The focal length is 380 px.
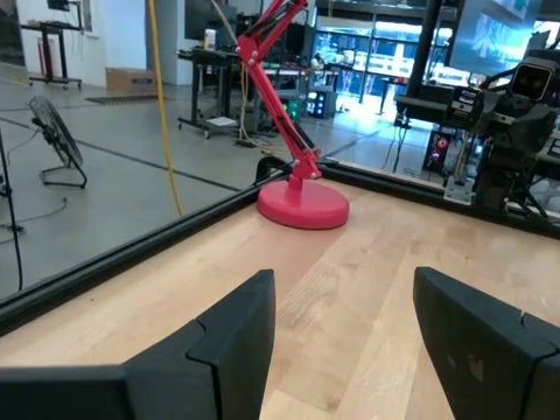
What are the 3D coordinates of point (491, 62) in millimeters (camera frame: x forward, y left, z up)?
(1223, -716, 499)

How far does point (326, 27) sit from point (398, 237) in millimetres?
5128

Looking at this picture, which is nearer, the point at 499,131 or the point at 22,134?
the point at 499,131

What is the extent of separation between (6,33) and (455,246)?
643.8 cm

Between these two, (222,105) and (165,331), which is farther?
(222,105)

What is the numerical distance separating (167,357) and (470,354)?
0.188ft

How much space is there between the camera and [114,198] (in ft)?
8.232

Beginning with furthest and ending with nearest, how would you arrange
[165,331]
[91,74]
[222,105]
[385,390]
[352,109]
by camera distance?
[91,74]
[352,109]
[222,105]
[165,331]
[385,390]

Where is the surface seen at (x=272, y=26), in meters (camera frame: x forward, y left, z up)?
(0.580, 0.010, 0.281)

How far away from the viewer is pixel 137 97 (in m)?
5.733

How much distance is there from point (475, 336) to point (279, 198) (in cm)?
50.8

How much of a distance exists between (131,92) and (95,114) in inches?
53.99

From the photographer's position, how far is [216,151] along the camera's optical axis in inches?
152.32

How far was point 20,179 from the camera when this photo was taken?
2.600m

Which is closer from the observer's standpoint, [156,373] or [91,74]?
[156,373]

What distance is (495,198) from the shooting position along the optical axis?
659mm

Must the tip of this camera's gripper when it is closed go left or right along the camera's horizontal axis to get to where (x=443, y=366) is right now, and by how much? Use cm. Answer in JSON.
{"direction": "right", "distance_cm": 2.0}

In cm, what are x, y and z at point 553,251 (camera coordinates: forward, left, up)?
(56.8, -43.8, -6.6)

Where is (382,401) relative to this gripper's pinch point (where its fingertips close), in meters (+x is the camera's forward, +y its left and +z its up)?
(0.167, -0.058, -0.124)

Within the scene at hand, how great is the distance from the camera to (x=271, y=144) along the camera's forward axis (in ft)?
14.490

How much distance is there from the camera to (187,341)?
0.066 meters

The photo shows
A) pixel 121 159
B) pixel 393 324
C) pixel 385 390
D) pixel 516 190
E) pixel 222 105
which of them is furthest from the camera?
pixel 222 105

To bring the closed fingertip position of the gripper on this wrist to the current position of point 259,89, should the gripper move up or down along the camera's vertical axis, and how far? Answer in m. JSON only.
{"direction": "up", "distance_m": 0.211}

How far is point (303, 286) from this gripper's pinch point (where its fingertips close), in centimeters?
30.5

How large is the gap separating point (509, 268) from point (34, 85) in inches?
241.20

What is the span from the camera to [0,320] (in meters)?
0.309

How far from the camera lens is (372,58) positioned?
4.869 meters
